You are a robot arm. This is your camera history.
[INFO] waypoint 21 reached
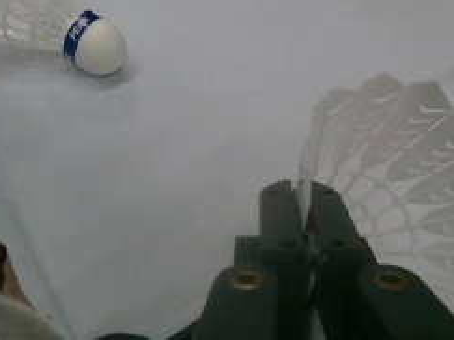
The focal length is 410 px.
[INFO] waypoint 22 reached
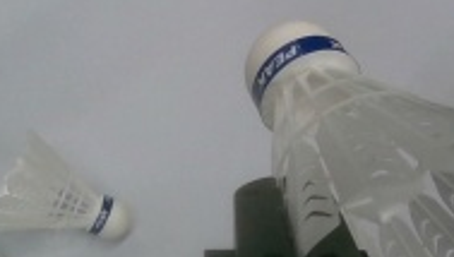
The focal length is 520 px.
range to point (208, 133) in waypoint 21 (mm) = 194
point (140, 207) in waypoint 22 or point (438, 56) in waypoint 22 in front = point (140, 207) in waypoint 22
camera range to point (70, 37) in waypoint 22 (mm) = 392
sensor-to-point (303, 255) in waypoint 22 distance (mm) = 83
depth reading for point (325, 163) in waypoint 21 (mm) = 154
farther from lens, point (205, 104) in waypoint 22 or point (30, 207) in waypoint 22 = point (205, 104) in waypoint 22
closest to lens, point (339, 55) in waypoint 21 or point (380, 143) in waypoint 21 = point (380, 143) in waypoint 21
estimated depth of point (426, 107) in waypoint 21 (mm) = 132
